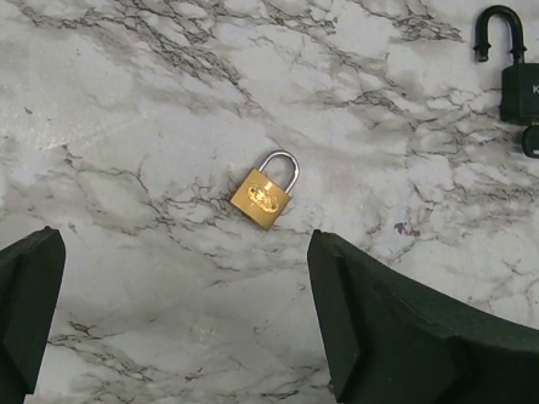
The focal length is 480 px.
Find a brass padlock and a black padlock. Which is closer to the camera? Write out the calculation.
Brass padlock: at (257, 198), depth ≈ 34.2 cm
Black padlock: at (535, 89), depth ≈ 39.1 cm
Compare the depths: 34.2 < 39.1
Closer to the camera: brass padlock
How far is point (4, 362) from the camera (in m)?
0.106
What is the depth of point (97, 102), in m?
0.328
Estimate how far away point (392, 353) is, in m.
0.087
